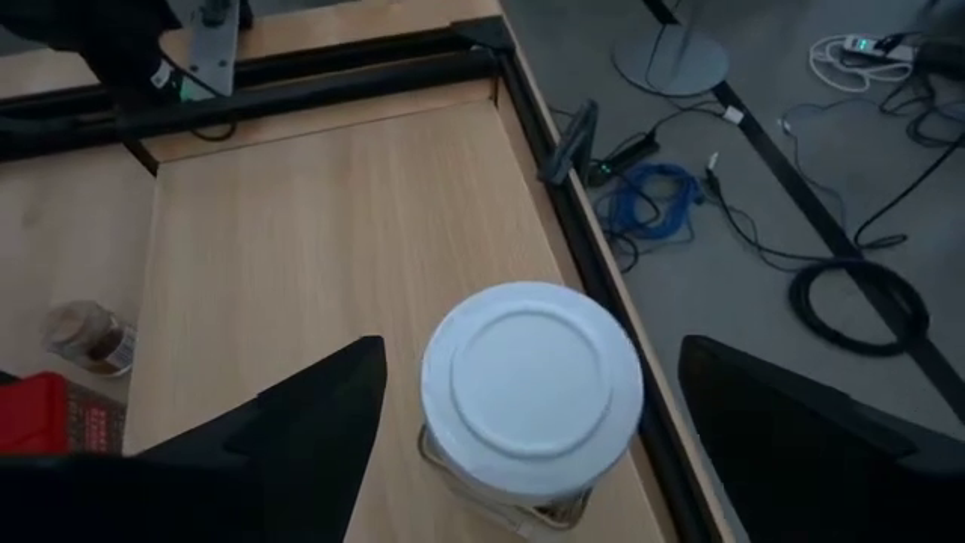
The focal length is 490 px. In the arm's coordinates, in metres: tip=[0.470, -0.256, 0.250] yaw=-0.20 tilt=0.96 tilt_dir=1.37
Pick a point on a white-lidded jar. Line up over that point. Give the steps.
White-lidded jar: pixel (531, 385)
Where the gripper would land: (533, 358)
Offset right in the picture ≈ -0.001 m
Offset up in the picture ≈ -0.009 m
Picture right, in the arm's axes = (cos(yaw), sin(yaw)) = (cos(-0.20), sin(-0.20)) = (0.980, -0.199)
Picture up, in the arm's axes = (-sin(yaw), cos(yaw)) = (0.199, 0.980)
Move = offset right × picture right + offset up × picture up = -0.001 × (0.980, -0.199) + (-0.009) × (0.199, 0.980) = (-0.003, -0.009) m
New position = tip + move = (0.470, -0.256) + (-0.003, -0.009) = (0.467, -0.265) m
Length of the move = √((-0.003)² + (-0.009)²) = 0.009 m
Already lined up (within 0.02 m)? 0.009 < 0.02, so yes
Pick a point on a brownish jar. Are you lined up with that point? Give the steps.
Brownish jar: pixel (91, 335)
Where the gripper would land: (533, 358)
Offset right in the picture ≈ -0.281 m
Offset up in the picture ≈ 0.105 m
Picture right, in the arm's axes = (cos(yaw), sin(yaw)) = (cos(-0.20), sin(-0.20)) = (0.980, -0.199)
Picture up, in the arm's axes = (-sin(yaw), cos(yaw)) = (0.199, 0.980)
Move = offset right × picture right + offset up × picture up = -0.281 × (0.980, -0.199) + 0.105 × (0.199, 0.980) = (-0.254, 0.159) m
New position = tip + move = (0.470, -0.256) + (-0.254, 0.159) = (0.216, -0.097) m
Length of the move = √((-0.254)² + 0.159²) = 0.300 m
Lined up (within 0.02 m)? 0.300 ≥ 0.02, so no
